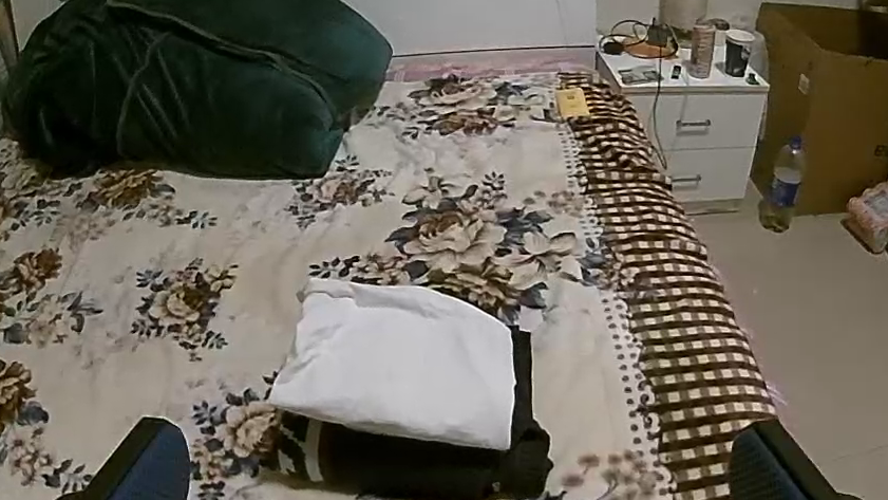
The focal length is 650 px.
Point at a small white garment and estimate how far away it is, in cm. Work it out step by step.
Location: (388, 360)
Endpoints: (292, 345), (513, 376)
Apparent size = √((513 − 292)² + (376 − 345)²) = 223 px
Physical size ≈ 26.7 cm
Depth = focal length × physical size / apparent size = 650 × 26.7 / 223 = 77.8 cm
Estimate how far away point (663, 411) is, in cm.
86.0
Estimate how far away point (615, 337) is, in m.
0.982
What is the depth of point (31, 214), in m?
1.302
